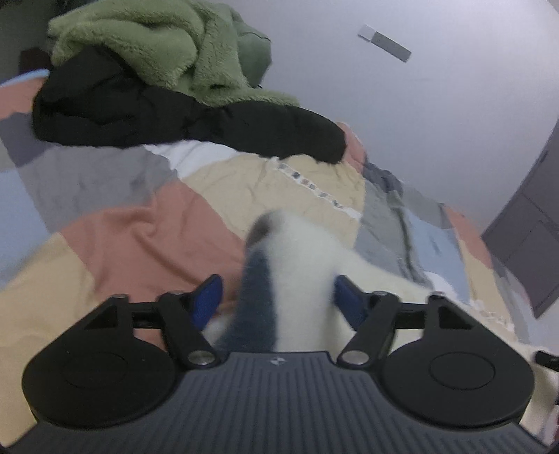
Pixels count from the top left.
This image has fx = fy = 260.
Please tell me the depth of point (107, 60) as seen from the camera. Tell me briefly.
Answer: 10.9 inches.
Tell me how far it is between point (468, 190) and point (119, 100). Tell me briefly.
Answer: Close to 82.1 inches.
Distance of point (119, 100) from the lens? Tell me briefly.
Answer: Somewhere near 11.4 inches.
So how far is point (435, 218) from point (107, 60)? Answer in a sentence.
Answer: I get 32.1 inches.
